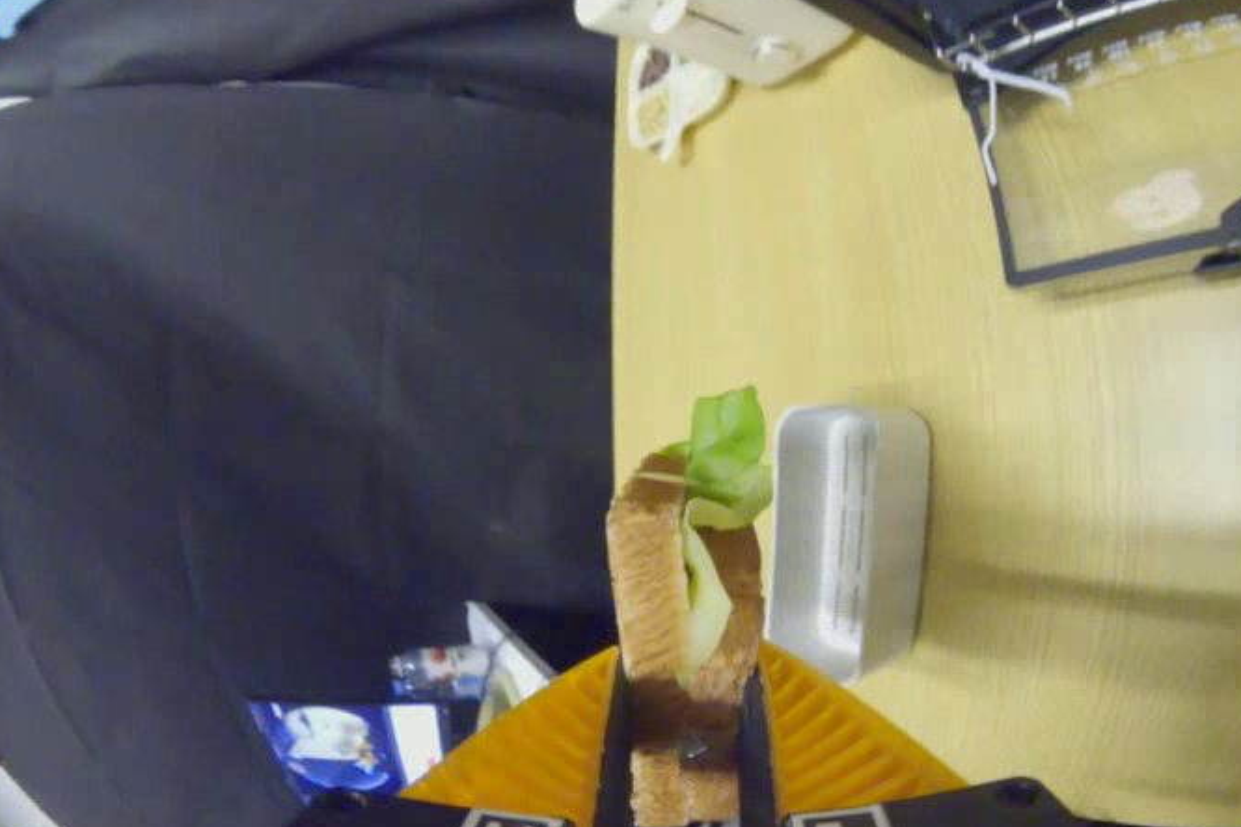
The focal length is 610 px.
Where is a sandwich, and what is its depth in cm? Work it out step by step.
Pixel: (697, 632)
Endpoints: (615, 608), (763, 608)
Size in the image = 763 - 615 = 148 px
True size: about 3.1 cm
Distance = focal length * true size / size in the image = 610 * 3.1 / 148 = 12.8 cm
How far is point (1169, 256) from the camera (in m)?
0.169
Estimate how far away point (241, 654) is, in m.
0.712
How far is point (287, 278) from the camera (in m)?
0.667
